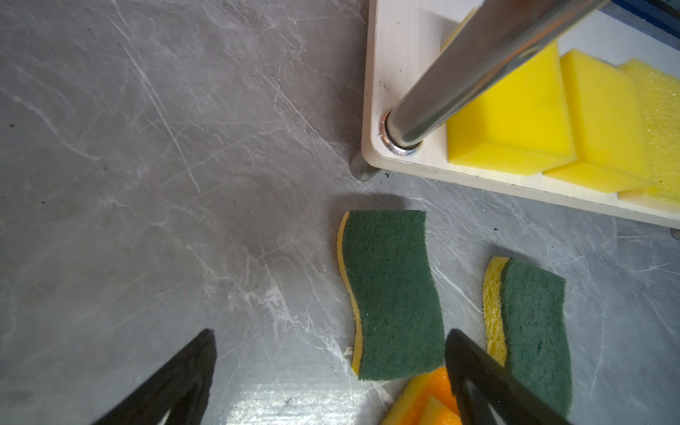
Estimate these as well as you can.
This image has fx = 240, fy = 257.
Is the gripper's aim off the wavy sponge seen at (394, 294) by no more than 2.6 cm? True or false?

False

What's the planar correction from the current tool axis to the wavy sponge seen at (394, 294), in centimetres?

right: 4.7 / down: 4.3

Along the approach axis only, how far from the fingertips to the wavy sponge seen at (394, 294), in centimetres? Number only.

6.7

